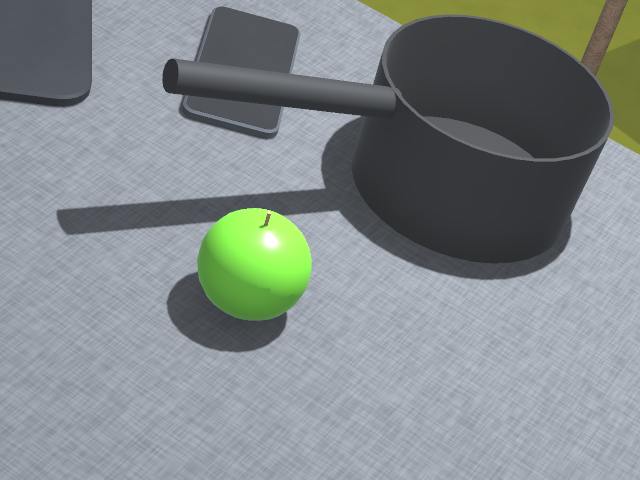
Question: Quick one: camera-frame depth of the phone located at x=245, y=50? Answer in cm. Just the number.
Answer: 125

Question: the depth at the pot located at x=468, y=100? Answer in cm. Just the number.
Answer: 125

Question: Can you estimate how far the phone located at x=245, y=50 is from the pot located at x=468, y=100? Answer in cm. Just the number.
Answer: 18

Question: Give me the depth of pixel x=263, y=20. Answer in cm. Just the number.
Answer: 129

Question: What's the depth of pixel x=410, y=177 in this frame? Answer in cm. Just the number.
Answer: 111

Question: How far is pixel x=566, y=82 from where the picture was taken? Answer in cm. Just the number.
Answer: 120

